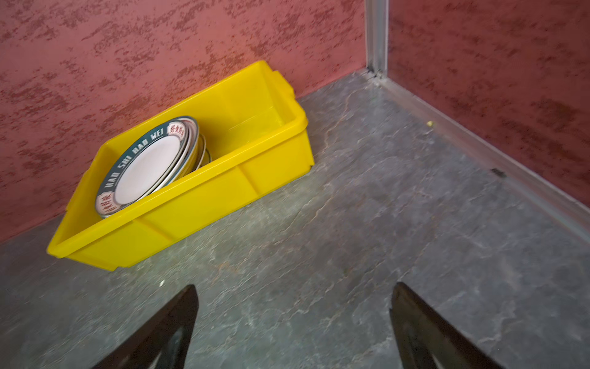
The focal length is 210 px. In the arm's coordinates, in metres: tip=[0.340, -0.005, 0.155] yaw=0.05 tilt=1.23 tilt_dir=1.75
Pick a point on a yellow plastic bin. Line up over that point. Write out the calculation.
Yellow plastic bin: pixel (249, 113)
Going straight down, the gripper lands at: (340, 343)
Offset right in the image: about -0.137 m
Offset up in the image: about 0.382 m
Image right, in the arm's axes = (cos(yaw), sin(yaw)) = (cos(0.05), sin(0.05)) = (0.999, 0.050)
Image up, in the arm's axes = (-sin(yaw), cos(yaw)) = (-0.050, 0.999)
Move = offset right * image right + offset up * image up = -0.137 * (0.999, 0.050) + 0.382 * (-0.050, 0.999) = (-0.156, 0.375) m
New position = tip + move = (0.340, -0.005) + (-0.156, 0.375) = (0.184, 0.370) m
Length of the move = sqrt((-0.156)^2 + 0.375^2) = 0.406 m
Lined up to begin with (within 0.02 m)? 0.406 >= 0.02, so no
